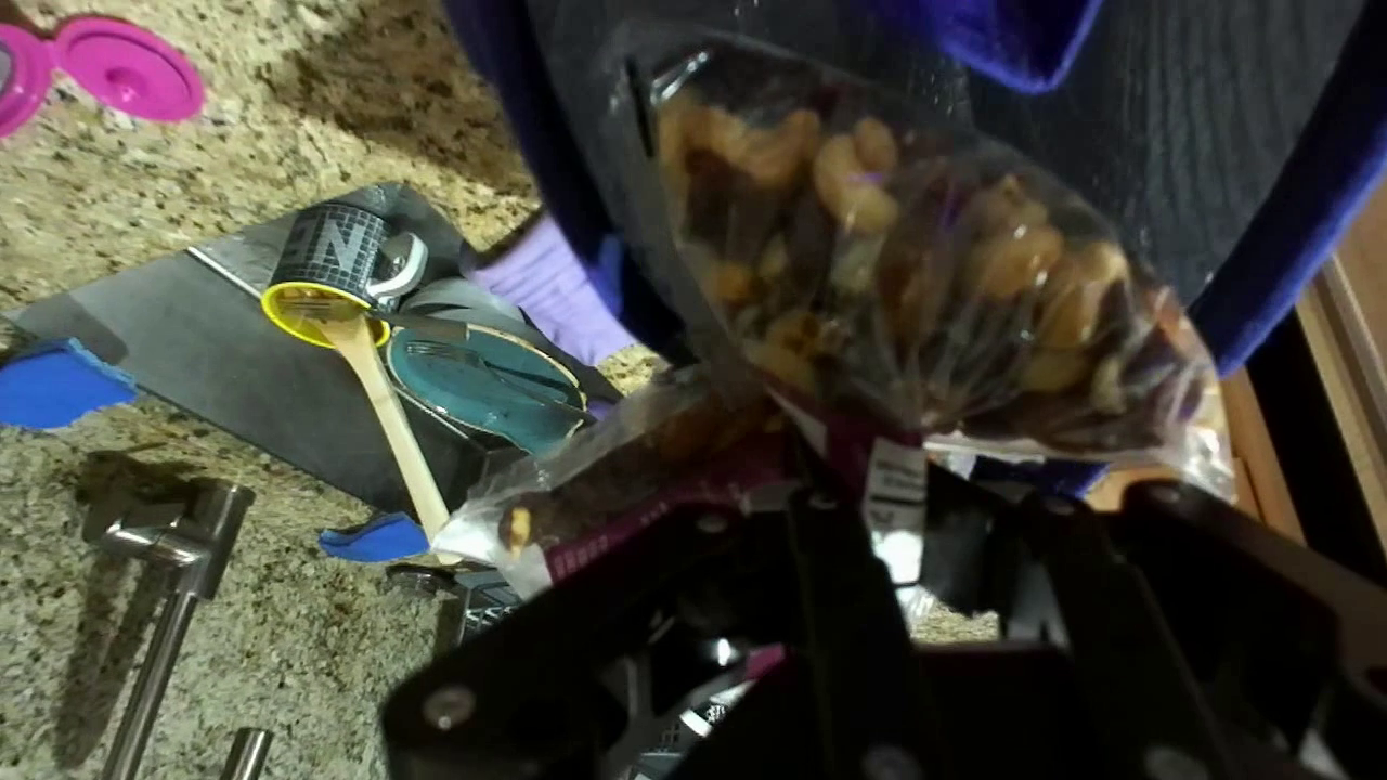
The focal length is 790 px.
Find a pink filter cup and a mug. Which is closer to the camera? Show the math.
Pink filter cup: at (113, 55), depth ≈ 33.8 cm
Mug: at (353, 263), depth ≈ 60.5 cm
Depths: 33.8 < 60.5
Closer: pink filter cup
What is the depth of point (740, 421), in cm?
15.8
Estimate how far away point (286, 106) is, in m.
0.357
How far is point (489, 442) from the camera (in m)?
0.899
